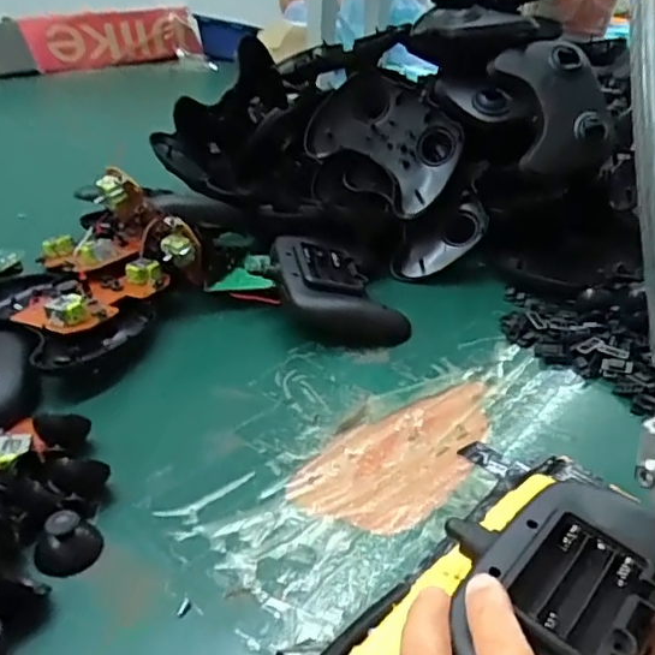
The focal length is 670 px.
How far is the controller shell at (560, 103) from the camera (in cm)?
57.0
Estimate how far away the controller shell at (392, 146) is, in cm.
55.4
